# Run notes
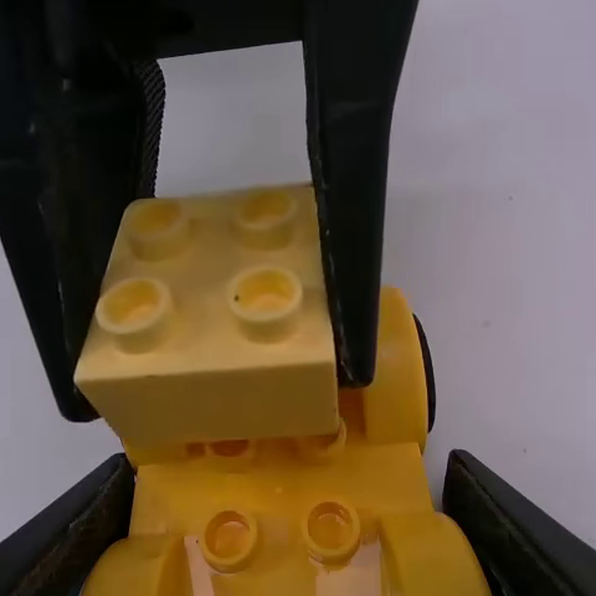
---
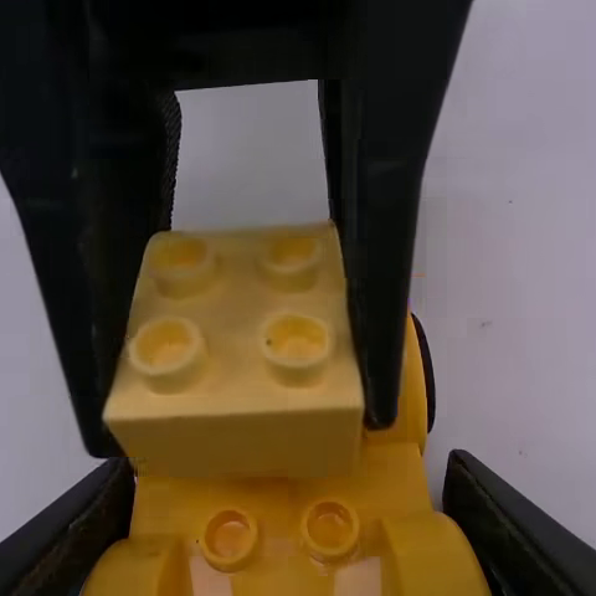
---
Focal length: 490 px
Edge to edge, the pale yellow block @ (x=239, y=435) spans 32 mm.
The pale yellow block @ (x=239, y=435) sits 67 mm from the camera.
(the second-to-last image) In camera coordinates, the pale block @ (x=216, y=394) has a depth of 64 mm.
